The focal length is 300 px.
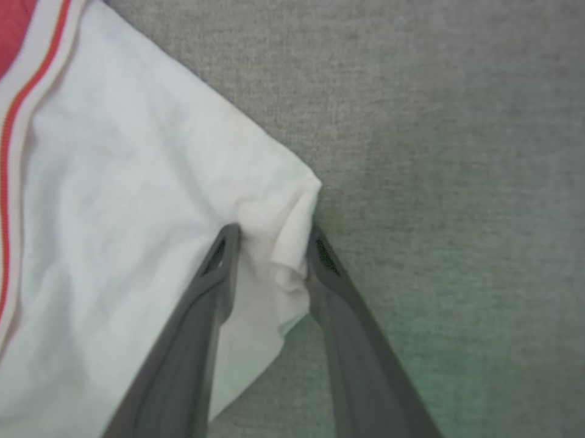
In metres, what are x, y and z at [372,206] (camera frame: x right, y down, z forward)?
(0.023, -0.004, 0.090)

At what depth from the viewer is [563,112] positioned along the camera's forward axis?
3.39 inches

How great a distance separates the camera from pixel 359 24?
0.289ft

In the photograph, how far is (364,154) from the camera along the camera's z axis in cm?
9.0

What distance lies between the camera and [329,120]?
0.294 ft

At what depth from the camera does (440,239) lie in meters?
0.09

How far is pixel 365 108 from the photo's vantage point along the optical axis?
0.292 ft

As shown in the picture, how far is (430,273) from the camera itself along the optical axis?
91 mm

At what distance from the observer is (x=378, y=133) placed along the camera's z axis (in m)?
0.09

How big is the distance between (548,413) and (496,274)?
0.05 meters

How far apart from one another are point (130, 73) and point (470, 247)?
118 millimetres

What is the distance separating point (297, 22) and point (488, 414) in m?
0.13

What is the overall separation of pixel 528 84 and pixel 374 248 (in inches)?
2.48

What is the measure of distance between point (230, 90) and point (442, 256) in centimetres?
8.1

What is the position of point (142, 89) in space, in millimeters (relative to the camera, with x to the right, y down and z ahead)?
(-48, -42, 91)

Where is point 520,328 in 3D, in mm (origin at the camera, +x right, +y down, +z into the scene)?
(66, 32, 90)

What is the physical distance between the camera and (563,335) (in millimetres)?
89

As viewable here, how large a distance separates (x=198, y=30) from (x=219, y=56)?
1.1cm
